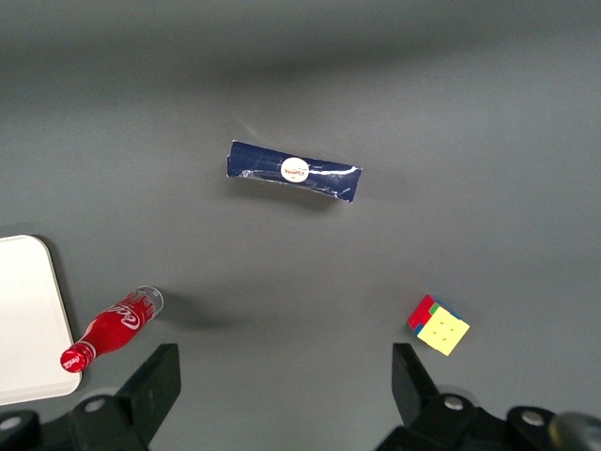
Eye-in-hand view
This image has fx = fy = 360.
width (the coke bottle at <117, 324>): 5.1 centimetres
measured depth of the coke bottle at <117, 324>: 45.9 centimetres
